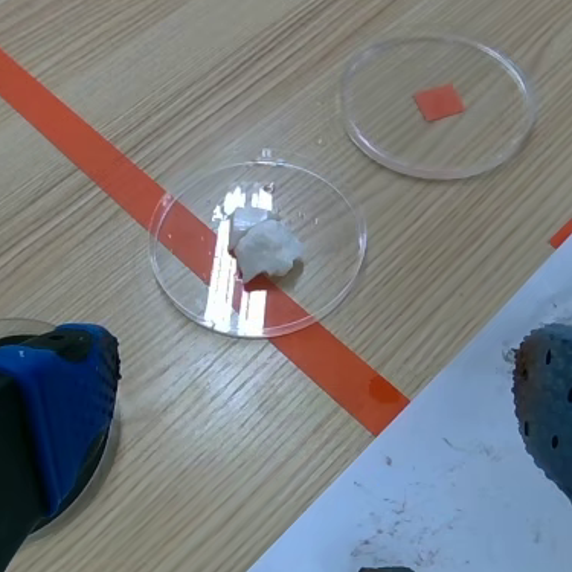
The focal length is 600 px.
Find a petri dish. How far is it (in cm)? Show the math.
Pixel: (459, 145)
Edge pixels: (342, 106), (536, 106)
Apparent size = 536 - 342 = 194 px
Physical size ≈ 9.2 cm
Distance = focal length * physical size / apparent size = 600 * 9.2 / 194 = 28.5 cm
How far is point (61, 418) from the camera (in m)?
0.100
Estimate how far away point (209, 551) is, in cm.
20.9
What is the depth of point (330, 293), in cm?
24.9
